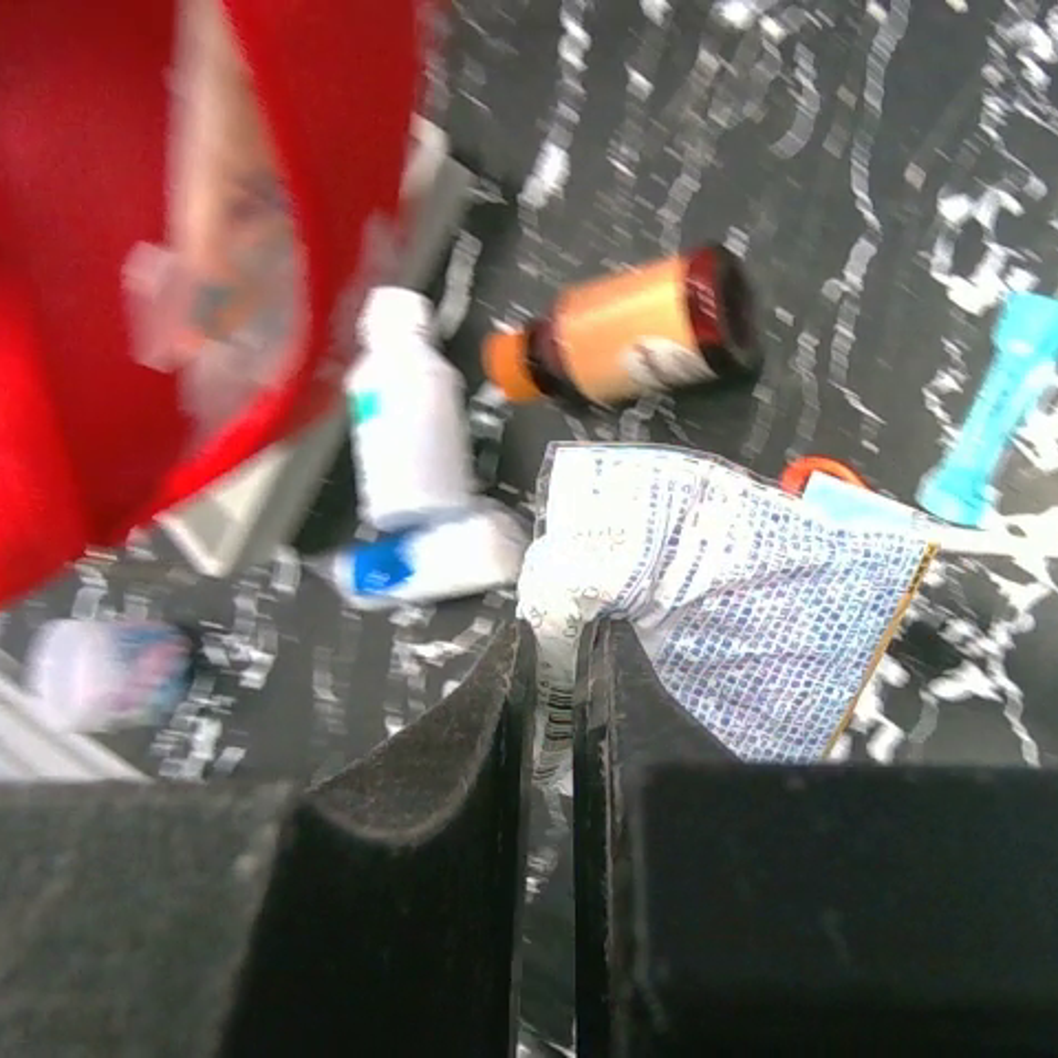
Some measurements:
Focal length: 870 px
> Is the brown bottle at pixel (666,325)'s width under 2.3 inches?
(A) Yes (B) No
(A)
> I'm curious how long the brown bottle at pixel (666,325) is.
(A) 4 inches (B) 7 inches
(A)
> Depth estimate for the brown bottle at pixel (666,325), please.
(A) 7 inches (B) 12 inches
(B)
